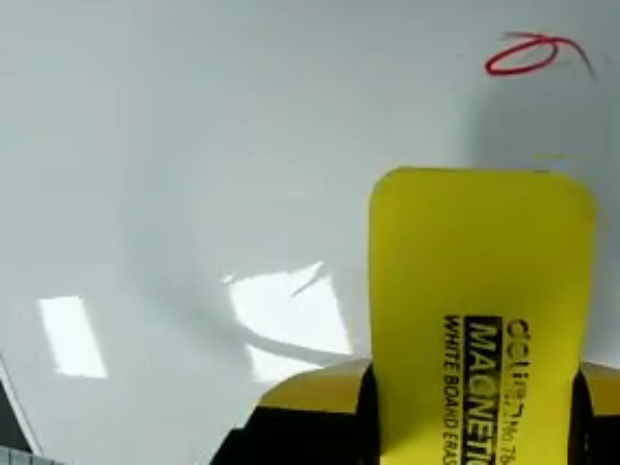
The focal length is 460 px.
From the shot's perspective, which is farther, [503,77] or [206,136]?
[206,136]

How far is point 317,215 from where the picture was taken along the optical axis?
178mm

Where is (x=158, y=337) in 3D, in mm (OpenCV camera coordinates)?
(-78, 52, 218)

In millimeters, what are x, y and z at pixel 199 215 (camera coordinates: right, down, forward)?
(-48, -6, 197)

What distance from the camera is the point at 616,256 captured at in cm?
14.2

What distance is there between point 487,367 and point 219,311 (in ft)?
0.459

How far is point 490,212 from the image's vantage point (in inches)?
3.24

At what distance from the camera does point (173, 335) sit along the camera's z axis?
21.4 cm

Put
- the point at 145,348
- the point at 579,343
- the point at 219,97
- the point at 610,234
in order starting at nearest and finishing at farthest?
the point at 579,343 → the point at 610,234 → the point at 219,97 → the point at 145,348

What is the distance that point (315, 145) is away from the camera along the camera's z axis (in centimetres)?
17.4

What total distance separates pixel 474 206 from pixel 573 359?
1.47 inches

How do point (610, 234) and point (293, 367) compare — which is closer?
point (610, 234)

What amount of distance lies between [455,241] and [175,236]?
0.148 meters

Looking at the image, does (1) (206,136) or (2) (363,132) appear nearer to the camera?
(2) (363,132)

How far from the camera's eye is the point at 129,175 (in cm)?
20.8

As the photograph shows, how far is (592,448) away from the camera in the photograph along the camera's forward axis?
6.0 cm

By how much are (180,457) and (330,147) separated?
189 mm

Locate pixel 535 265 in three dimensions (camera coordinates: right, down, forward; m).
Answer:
(0.042, 0.007, 0.080)

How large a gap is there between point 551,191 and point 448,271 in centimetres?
2.5

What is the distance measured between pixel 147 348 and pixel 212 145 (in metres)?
0.108

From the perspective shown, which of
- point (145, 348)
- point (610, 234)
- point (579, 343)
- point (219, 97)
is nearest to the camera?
point (579, 343)

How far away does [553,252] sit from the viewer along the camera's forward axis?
7.9cm

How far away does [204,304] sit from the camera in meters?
0.204
